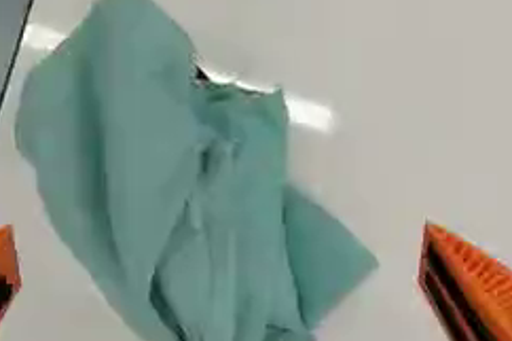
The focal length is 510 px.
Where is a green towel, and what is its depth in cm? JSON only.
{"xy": [157, 159], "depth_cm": 24.3}
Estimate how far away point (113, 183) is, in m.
0.237
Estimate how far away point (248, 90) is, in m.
0.312
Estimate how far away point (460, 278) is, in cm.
14.8
